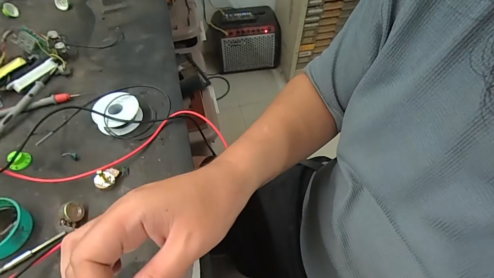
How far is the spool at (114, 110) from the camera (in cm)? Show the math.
Opposite edges: (90, 113), (143, 113)
Physical size ≈ 7.3 cm
Apparent size = 143 - 90 = 53 px
Focal length ≈ 290 px
Depth = focal length × physical size / apparent size = 290 × 7.3 / 53 = 39.9 cm
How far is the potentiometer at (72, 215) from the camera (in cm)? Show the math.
Opposite edges: (60, 215), (85, 215)
Physical size ≈ 2.8 cm
Apparent size = 85 - 60 = 25 px
Depth = focal length × physical size / apparent size = 290 × 2.8 / 25 = 32.5 cm
